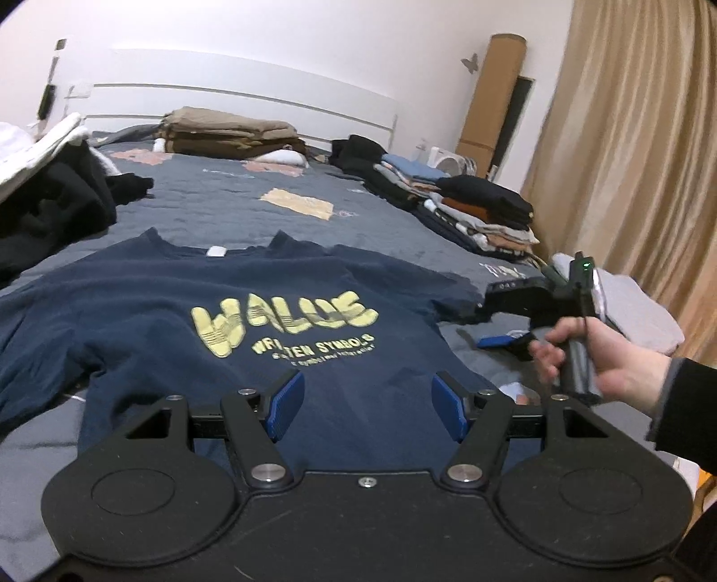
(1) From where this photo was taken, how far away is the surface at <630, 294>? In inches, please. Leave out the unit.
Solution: 23.1
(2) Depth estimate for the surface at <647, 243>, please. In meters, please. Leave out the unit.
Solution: 1.065
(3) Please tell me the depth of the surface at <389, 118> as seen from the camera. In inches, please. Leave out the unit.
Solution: 69.8
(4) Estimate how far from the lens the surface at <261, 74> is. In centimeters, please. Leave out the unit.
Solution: 133.8
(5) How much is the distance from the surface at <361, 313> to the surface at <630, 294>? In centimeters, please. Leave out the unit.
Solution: 62.8
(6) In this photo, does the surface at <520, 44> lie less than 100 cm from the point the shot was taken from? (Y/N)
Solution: N
